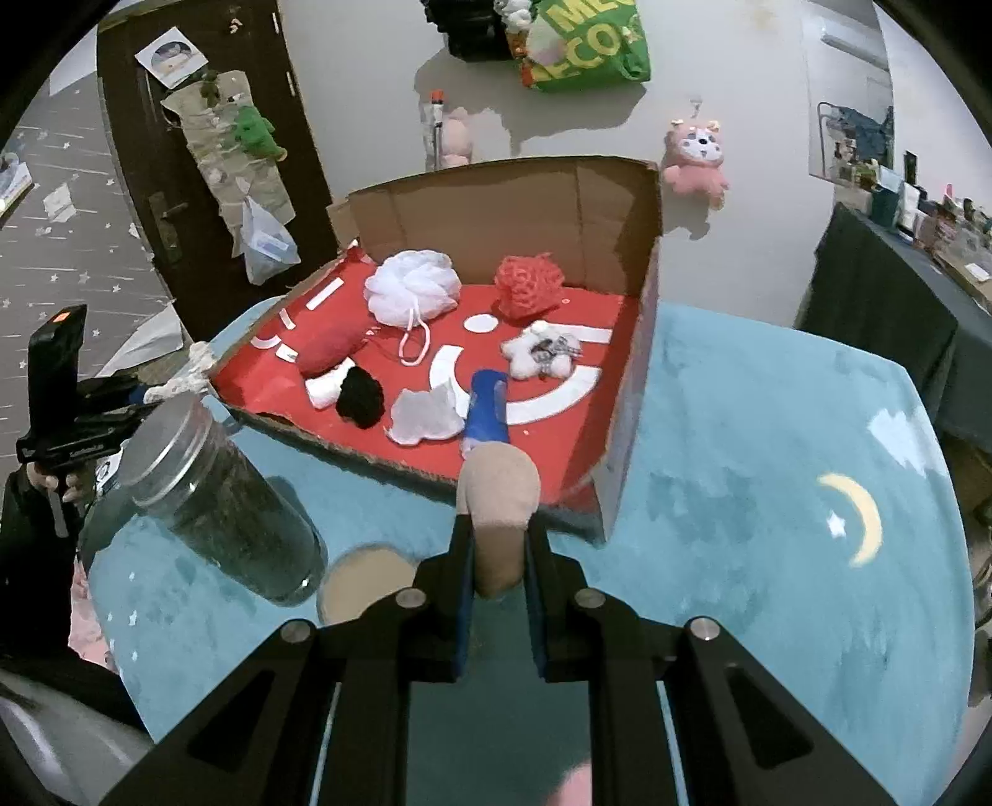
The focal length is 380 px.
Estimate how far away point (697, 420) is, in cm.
23.0
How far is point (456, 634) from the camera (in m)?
0.071
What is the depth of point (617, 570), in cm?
17.5
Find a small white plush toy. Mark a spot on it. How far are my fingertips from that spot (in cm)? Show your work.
Where the fingertips would meet: pixel (500, 534), depth ≈ 12.9 cm
Small white plush toy: pixel (542, 351), depth ≈ 28.2 cm
Forward = object depth − fingertip depth = 28.2 − 12.9 = 15.3 cm
Right of the fingertips ≈ 3.4 cm
Down from the fingertips ≈ -9.6 cm
Straight-line distance = √(forward² + right² + down²) = √(15.3² + 3.4² + (-9.6)²) = 18.4 cm
